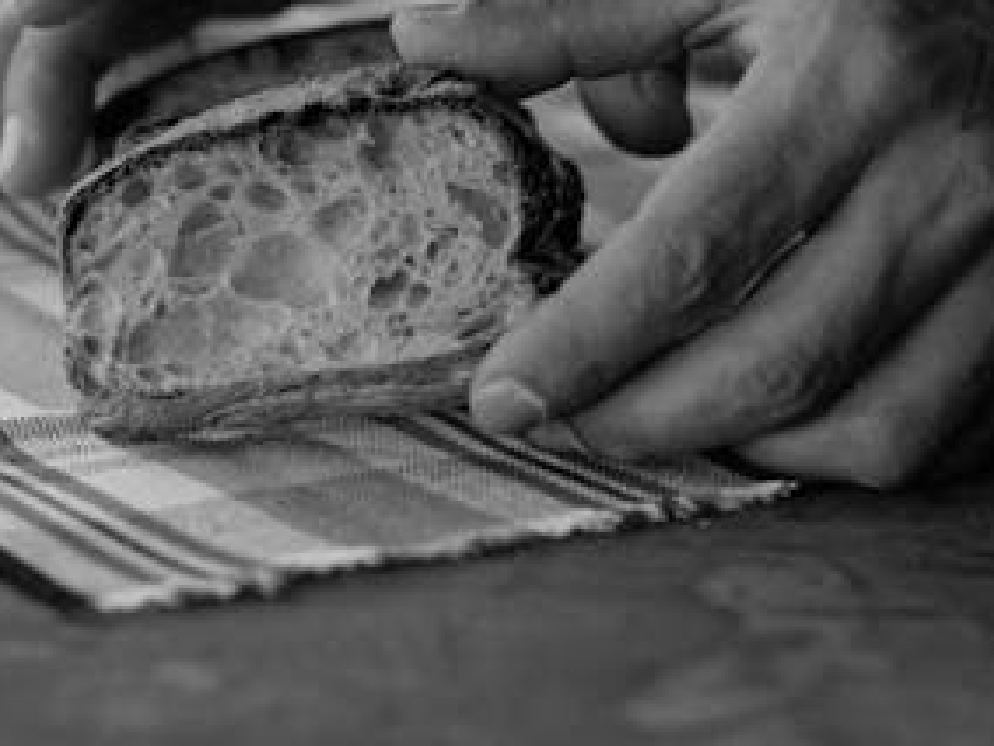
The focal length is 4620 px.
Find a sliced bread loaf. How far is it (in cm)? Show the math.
Location: (309, 253)
Edges: (68, 323), (575, 176)
Apparent size = √((575 - 68)² + (323 - 176)²) = 528 px
Physical size ≈ 11.5 cm
Distance from the camera = focal length · physical size / apparent size = 4620 · 11.5 / 528 = 100.6 cm
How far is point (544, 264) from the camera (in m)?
1.005
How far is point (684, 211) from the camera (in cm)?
94.4
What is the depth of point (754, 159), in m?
0.945
